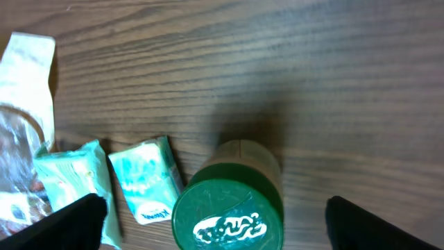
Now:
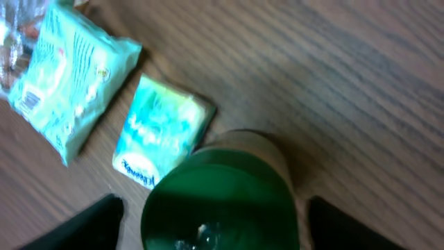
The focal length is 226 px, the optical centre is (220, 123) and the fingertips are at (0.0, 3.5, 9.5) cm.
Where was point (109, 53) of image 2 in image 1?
[81, 159]
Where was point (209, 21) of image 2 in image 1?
[122, 91]
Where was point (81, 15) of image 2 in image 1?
[53, 152]
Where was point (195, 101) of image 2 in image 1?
[147, 143]
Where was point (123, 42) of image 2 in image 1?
[85, 146]
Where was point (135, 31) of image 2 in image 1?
[91, 133]
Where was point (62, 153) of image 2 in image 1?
[109, 243]
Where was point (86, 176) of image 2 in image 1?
[139, 246]
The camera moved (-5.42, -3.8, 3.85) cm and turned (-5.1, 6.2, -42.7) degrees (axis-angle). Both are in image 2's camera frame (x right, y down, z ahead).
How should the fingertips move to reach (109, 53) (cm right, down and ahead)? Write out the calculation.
In image 1: (81, 159)
Lens distortion: small
Without the rotation = (81, 159) rotated by (5.1, -6.2, 42.7) degrees = (66, 21)
Parallax in x = 66 - 109 = -43 px
Pixels from centre = 66 - 220 = -154 px
Depth = (focal length × move right - pixels from centre × move ahead) / parallax = (226 × (-5.42) - (-154) × 3.85) / (-43) = (-1224.92 - (-592.9)) / (-43) = -632.02 / (-43) = 14.7 cm
Right of the camera = (x - centre x) × depth / focal length = (109 - 220) × 14.7 / 226 = -7.2 cm
Down from the camera = (y - centre y) × depth / focal length = (53 - 123) × 14.7 / 226 = -4.6 cm
Offset = (right, down, depth) - fingertips = (-7.2, -4.6, 14.7) - (0.0, 3.5, 9.5) = (-7.2, -8.1, 5.2) cm
Would closing now pinch that exact spot? no
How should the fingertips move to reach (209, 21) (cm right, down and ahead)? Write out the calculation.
In image 1: (122, 91)
Lens distortion: small
Without the rotation = (122, 91) rotated by (5.1, -6.2, 42.7) degrees = (150, -2)
Parallax in x = 150 - 209 = -59 px
Pixels from centre = 150 - 220 = -70 px
Depth = (focal length × move right - pixels from centre × move ahead) / parallax = (226 × (-5.42) - (-70) × 3.85) / (-59) = (-1224.92 - (-269.5)) / (-59) = -955.42 / (-59) = 16.2 cm
Right of the camera = (x - centre x) × depth / focal length = (209 - 220) × 16.2 / 226 = -0.8 cm
Down from the camera = (y - centre y) × depth / focal length = (21 - 123) × 16.2 / 226 = -7.3 cm
Offset = (right, down, depth) - fingertips = (-0.8, -7.3, 16.2) - (0.0, 3.5, 9.5) = (-0.8, -10.8, 6.7) cm
Would closing now pinch that exact spot? no
